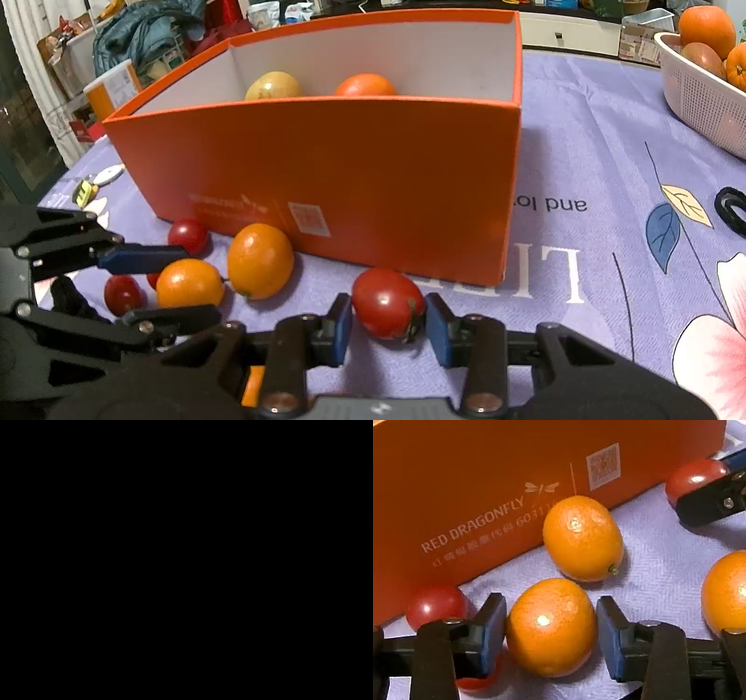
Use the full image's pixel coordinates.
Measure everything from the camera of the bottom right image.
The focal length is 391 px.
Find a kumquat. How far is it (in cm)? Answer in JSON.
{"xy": [550, 626], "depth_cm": 13.6}
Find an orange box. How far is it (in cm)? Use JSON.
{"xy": [493, 460], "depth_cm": 16.5}
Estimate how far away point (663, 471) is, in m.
0.227
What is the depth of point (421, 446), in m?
0.145
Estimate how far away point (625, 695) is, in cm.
14.6
